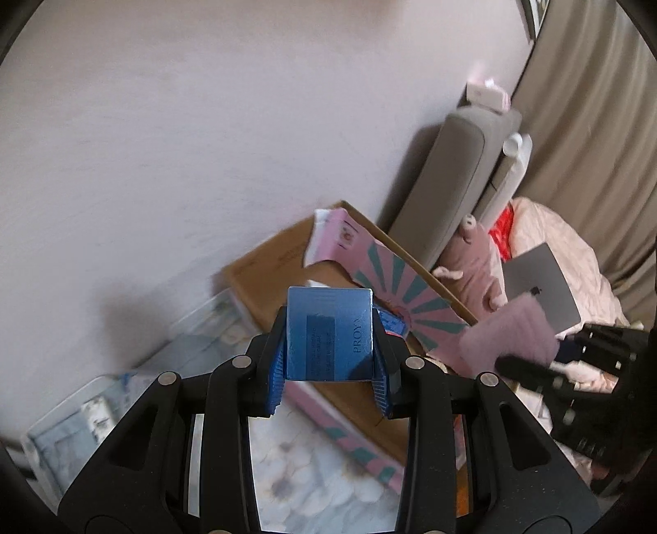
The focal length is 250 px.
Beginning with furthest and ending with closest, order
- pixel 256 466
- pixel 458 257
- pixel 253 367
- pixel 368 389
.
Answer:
pixel 458 257 > pixel 368 389 > pixel 256 466 > pixel 253 367

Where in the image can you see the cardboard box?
(267, 267)

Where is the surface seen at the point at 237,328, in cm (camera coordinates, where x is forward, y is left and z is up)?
(30.4, 11.6, -7.2)

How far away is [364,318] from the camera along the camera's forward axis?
0.100m

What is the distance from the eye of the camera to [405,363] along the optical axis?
0.261 feet

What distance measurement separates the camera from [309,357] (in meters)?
0.098

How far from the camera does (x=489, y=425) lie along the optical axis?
1.98 inches

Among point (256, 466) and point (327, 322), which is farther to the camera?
point (256, 466)

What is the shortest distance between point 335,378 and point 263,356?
31 mm

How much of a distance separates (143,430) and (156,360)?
277 millimetres

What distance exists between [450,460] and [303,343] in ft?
0.232

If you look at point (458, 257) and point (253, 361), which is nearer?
point (253, 361)

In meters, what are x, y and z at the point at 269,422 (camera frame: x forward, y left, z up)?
(0.253, 0.069, -0.176)

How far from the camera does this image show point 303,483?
0.219 meters

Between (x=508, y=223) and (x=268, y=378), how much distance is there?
114.1cm

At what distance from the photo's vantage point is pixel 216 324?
0.302 m

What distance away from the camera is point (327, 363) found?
9.7 centimetres

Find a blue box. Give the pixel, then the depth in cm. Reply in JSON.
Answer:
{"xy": [329, 333], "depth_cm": 9.9}

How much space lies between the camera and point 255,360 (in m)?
0.083
